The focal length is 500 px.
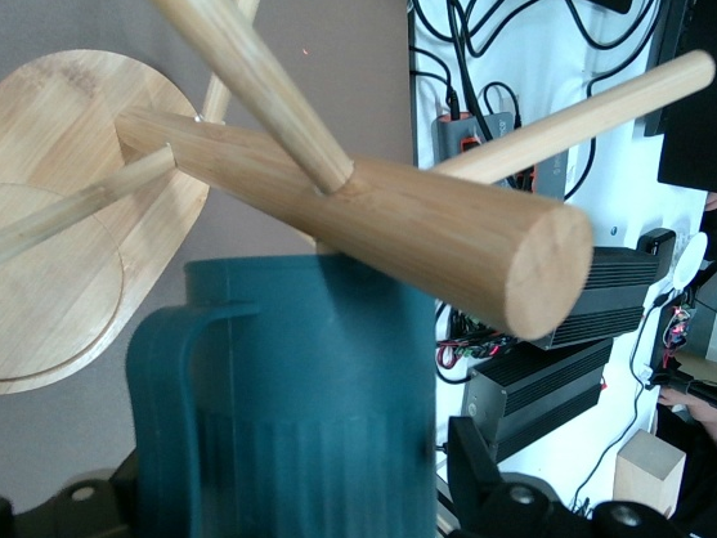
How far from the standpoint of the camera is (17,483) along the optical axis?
1.078 ft

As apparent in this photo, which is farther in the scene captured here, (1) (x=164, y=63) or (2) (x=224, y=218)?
(2) (x=224, y=218)

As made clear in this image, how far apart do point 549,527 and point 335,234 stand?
0.08 meters

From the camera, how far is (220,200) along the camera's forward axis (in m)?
0.35

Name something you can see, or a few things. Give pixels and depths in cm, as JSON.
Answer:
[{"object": "cup", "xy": [307, 425], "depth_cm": 11.8}]

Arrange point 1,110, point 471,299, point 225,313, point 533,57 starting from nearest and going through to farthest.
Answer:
point 471,299
point 225,313
point 1,110
point 533,57

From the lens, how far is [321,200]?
117 mm

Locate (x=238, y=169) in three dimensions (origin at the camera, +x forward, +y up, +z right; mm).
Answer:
(154, 31, -37)

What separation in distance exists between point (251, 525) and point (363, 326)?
0.06m

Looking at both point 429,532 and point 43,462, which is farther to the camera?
point 43,462

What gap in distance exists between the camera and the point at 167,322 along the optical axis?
10.5 cm

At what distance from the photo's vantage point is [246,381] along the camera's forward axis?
11.9 cm

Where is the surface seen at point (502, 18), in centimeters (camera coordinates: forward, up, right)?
(47.1, 23.8, 13.7)

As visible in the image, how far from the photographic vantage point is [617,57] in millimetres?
601

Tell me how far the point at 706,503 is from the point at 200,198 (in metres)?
1.99

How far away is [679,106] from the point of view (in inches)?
19.27

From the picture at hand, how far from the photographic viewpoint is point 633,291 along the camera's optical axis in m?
0.70

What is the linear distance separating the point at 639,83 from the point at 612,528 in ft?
0.33
